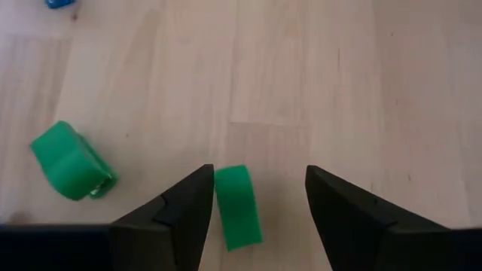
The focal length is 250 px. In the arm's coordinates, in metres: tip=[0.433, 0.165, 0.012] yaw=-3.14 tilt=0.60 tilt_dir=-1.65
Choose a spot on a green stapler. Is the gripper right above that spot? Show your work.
Green stapler: at (237, 207)
Where the gripper would land: (256, 180)
Error right in the image ≈ -0.011 m
Error up in the image ≈ -0.013 m
Image right, in the arm's axes = (cos(yaw), sin(yaw)) = (cos(-3.14), sin(-3.14)) = (-1.000, -0.002)
Image up, in the arm's axes = (-sin(yaw), cos(yaw)) = (0.002, -1.000)
Move = error right × image right + error up × image up = -0.011 × (-1.000, -0.002) + (-0.013) × (0.002, -1.000) = (0.011, 0.013) m
New position = tip + move = (0.433, 0.165) + (0.011, 0.013) = (0.444, 0.178) m
Length of the move = √(0.011² + 0.013²) = 0.017 m
Lined up (within 0.02 m)? 0.017 < 0.02, so yes
